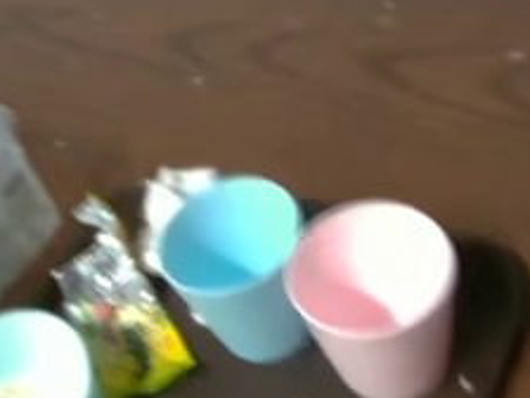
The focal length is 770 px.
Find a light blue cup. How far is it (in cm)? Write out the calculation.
Pixel: (228, 240)
Endpoints: (228, 178), (235, 354)
Apparent span = √((235 - 228)² + (354 - 178)²) = 176 px
Actual span ≈ 9.5 cm
Depth = focal length × actual span / apparent span = 770 × 9.5 / 176 = 41.6 cm
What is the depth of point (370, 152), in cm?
51.7
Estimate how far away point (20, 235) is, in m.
0.53
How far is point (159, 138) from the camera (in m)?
0.59
